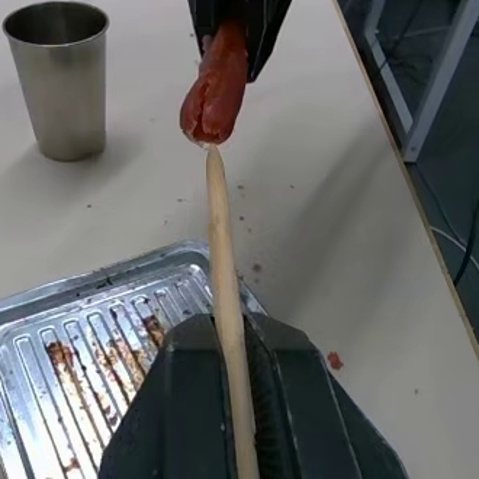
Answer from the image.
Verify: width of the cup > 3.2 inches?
nope
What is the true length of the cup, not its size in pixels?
Looks like 3.9 inches.
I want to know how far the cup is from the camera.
It's 13.3 inches away.
